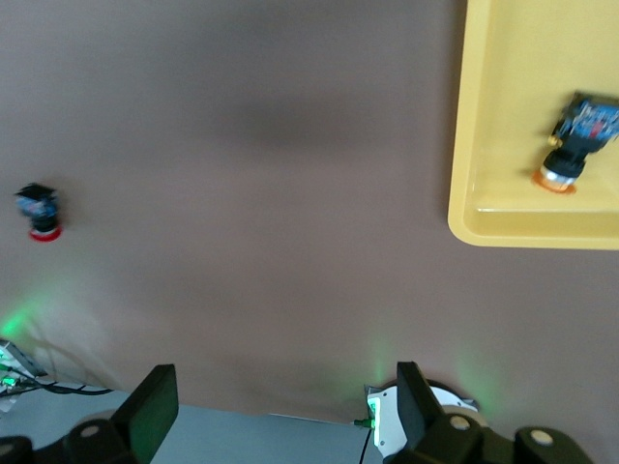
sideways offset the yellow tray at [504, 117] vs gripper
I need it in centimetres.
Right 17.8 centimetres.
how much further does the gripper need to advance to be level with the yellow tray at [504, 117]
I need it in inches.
Around 6.7 inches.
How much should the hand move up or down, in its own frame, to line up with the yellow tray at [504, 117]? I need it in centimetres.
Up 14.1 centimetres.
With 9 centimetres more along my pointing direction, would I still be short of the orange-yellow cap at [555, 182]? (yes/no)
Yes.
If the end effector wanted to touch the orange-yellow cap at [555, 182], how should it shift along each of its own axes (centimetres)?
Right 22.0 centimetres, up 8.5 centimetres, forward 16.1 centimetres.
